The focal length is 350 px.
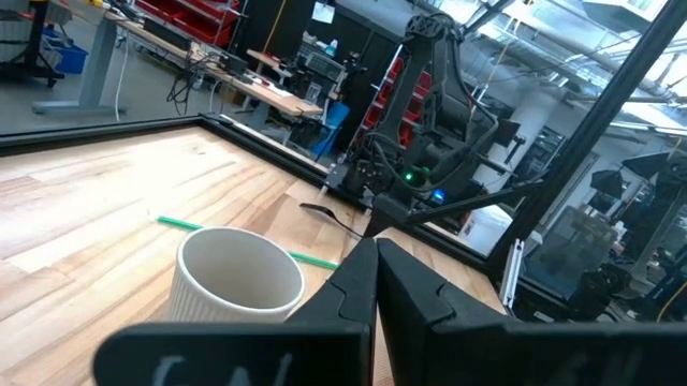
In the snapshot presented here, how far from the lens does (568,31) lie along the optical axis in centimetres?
369.8

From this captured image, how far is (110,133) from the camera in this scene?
52.1 cm

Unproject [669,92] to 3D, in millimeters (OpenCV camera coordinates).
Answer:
(3345, -1080, 3568)

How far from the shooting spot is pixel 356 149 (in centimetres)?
73.3

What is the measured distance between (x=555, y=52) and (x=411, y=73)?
13.754 ft

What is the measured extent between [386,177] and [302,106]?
1774mm

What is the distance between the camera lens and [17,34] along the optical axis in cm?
235.7

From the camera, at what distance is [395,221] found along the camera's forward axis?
1.726 ft

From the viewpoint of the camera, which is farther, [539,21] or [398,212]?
[539,21]

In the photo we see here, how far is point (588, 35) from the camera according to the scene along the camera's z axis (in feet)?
12.004

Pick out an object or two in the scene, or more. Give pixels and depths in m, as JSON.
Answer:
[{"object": "cup", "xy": [238, 281], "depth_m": 0.260}, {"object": "black utensil", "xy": [325, 210], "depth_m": 0.662}]

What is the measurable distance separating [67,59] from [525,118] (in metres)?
4.576

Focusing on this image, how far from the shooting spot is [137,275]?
1.048ft

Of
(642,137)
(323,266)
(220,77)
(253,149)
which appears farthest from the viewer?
(642,137)

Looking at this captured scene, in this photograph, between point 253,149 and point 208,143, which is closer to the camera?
point 208,143

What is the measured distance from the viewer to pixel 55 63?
2786 mm

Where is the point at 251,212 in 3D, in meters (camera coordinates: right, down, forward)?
(-0.144, 0.024, 0.529)

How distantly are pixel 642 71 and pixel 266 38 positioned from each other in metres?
3.985
